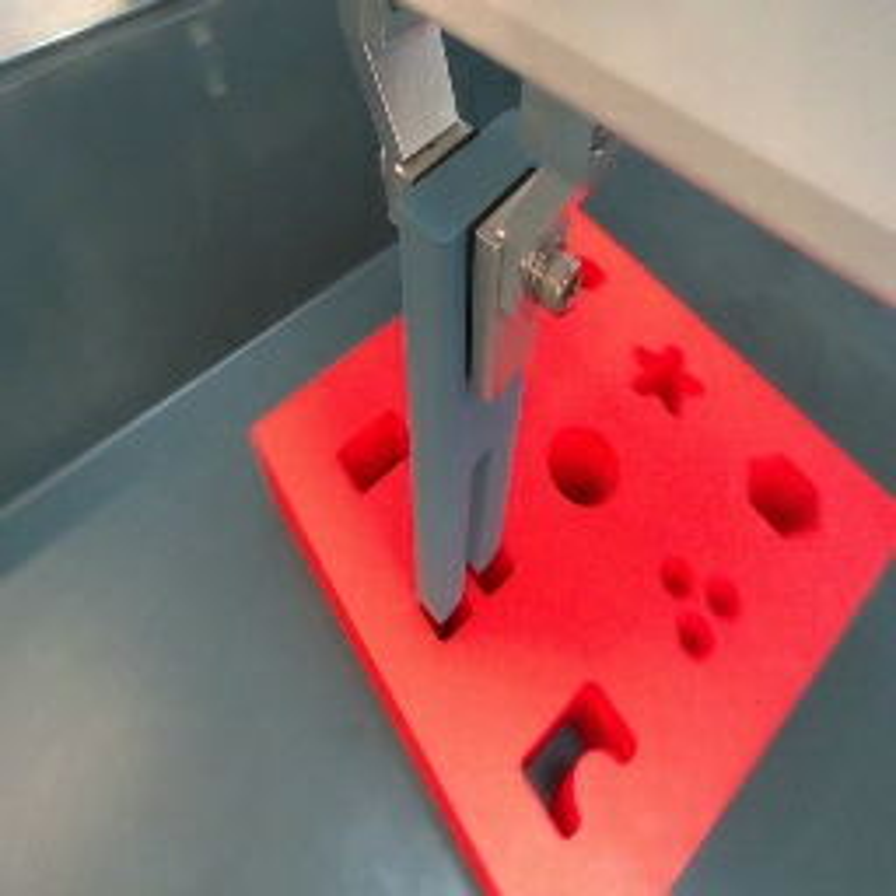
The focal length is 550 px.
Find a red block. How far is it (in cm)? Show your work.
Pixel: (684, 551)
Endpoints: (382, 693), (820, 438)
Apparent span = √((820 - 382)² + (693 - 438)²) = 507 px
True span ≈ 23.5 cm
Depth = focal length · true span / apparent span = 550 · 23.5 / 507 = 25.5 cm
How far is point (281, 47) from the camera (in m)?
0.313
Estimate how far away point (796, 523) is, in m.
0.271
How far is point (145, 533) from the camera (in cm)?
30.5
